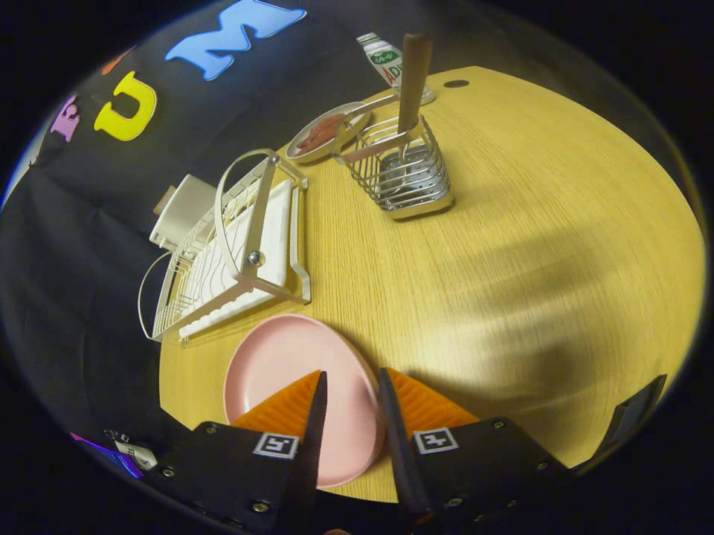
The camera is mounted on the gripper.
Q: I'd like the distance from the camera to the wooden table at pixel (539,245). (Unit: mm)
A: 137mm
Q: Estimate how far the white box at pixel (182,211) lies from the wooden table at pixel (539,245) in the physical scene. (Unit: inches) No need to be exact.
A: 26in
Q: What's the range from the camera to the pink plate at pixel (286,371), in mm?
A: 210mm
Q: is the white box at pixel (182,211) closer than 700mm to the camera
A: yes
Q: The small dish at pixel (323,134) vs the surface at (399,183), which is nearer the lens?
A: the surface at (399,183)
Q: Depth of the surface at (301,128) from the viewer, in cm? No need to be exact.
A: 57cm
